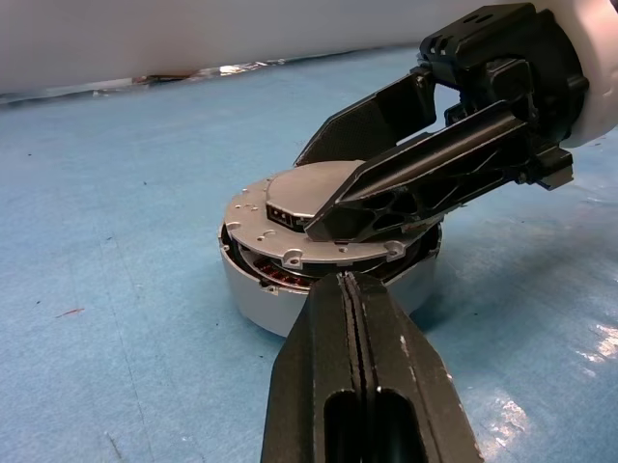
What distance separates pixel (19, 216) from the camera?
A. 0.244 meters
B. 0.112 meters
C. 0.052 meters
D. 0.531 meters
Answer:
A
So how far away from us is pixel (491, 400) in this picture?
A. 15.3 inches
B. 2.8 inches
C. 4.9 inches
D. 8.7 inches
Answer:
C
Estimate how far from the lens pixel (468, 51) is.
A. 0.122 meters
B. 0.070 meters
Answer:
A
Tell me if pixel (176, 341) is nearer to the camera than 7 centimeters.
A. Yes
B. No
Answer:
B
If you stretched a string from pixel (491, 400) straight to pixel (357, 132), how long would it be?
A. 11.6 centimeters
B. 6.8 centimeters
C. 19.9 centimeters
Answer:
A
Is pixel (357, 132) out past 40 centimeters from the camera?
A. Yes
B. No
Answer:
B
